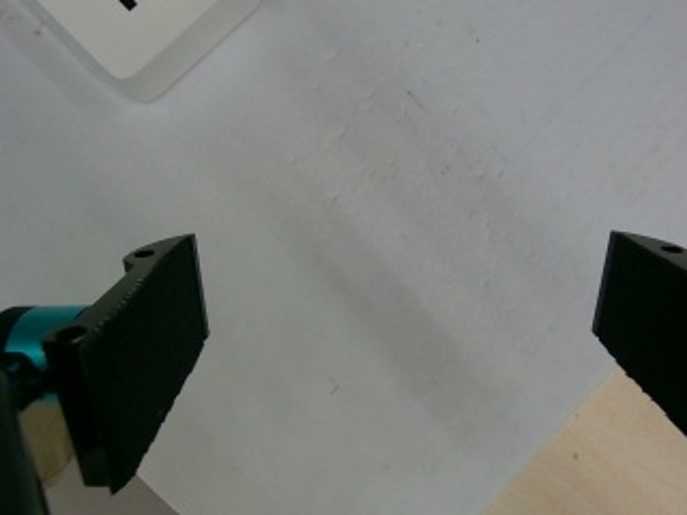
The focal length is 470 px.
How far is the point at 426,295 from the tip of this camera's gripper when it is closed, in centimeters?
13.8

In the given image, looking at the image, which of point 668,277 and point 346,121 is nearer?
point 668,277

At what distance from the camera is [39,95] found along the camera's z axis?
0.777 ft

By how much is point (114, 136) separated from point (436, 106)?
168mm

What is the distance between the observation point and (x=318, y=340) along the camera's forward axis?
0.241 meters

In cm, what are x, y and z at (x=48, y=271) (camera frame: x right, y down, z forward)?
(-14.7, 0.7, 23.4)

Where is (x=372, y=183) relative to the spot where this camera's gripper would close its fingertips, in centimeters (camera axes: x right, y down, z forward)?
(0.4, -4.5, 13.3)

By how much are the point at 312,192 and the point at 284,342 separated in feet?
0.259

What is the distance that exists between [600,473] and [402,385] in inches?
4.91

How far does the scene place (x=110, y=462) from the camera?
2.66 inches

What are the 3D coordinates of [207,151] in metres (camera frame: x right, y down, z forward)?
(-0.070, -0.055, 0.241)

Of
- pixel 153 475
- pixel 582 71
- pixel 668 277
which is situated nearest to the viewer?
pixel 668 277

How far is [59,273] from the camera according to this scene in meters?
0.235

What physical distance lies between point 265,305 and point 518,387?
0.141 metres

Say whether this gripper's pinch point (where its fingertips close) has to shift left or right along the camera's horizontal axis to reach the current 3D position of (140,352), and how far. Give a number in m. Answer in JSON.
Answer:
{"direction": "left", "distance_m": 0.044}

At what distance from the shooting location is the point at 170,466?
23.5 cm

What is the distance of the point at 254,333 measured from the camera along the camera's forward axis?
0.239 m

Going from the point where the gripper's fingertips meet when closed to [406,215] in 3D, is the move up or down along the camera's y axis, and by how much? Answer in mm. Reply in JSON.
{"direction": "up", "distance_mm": 28}

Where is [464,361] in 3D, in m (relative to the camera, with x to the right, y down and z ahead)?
(0.064, 0.055, 0.245)

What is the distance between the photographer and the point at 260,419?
23.8 centimetres

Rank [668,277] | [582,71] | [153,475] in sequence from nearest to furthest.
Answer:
1. [668,277]
2. [153,475]
3. [582,71]

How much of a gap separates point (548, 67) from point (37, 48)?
26.8 cm

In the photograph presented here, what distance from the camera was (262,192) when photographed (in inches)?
9.53

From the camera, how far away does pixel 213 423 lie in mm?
237

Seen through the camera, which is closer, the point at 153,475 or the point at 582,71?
the point at 153,475

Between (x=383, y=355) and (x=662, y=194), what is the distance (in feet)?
0.591

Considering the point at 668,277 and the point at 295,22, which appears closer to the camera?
the point at 668,277
